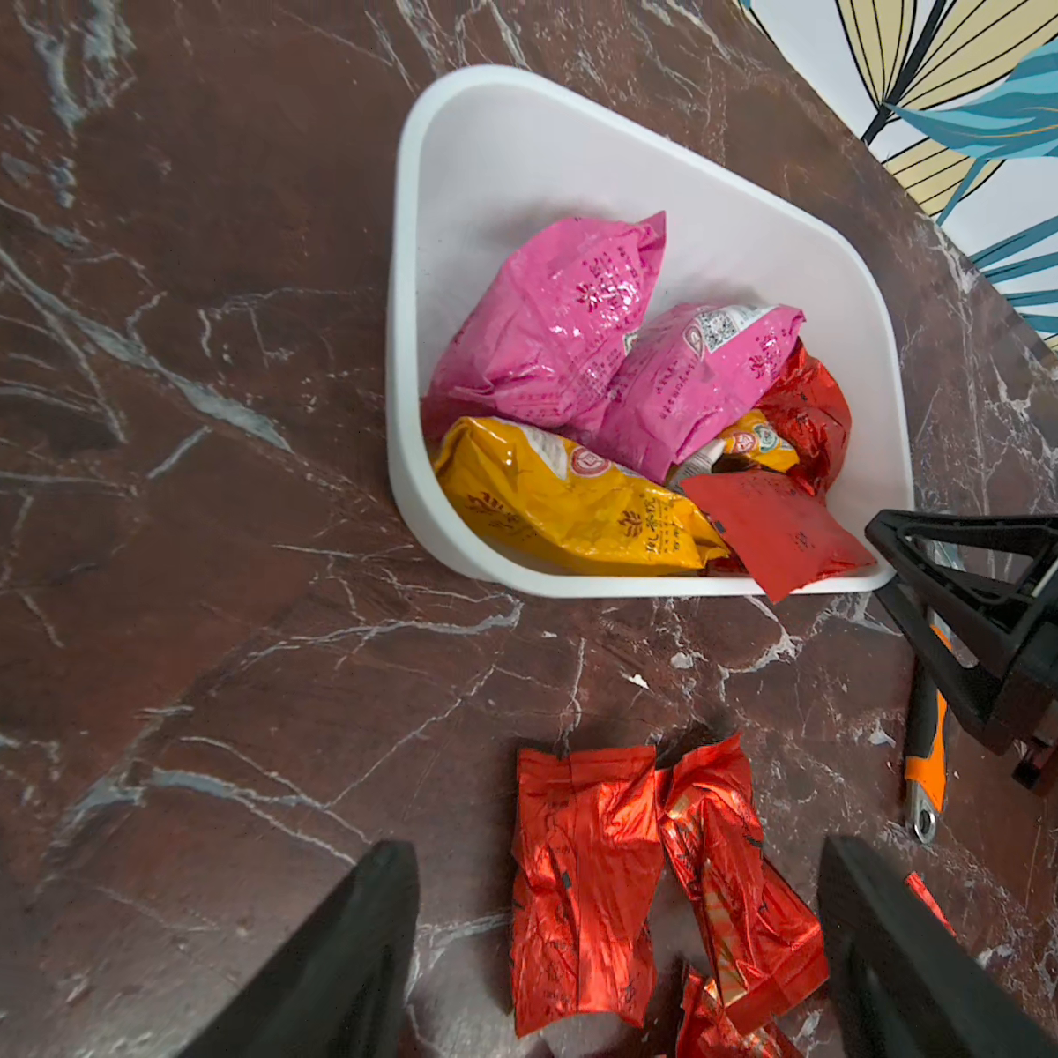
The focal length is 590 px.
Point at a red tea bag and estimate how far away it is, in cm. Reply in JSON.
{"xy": [585, 846], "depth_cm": 21.0}
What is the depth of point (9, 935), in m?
0.148
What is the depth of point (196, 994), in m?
0.165
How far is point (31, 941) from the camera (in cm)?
15.0
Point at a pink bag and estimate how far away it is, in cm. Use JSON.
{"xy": [532, 358], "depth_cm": 19.9}
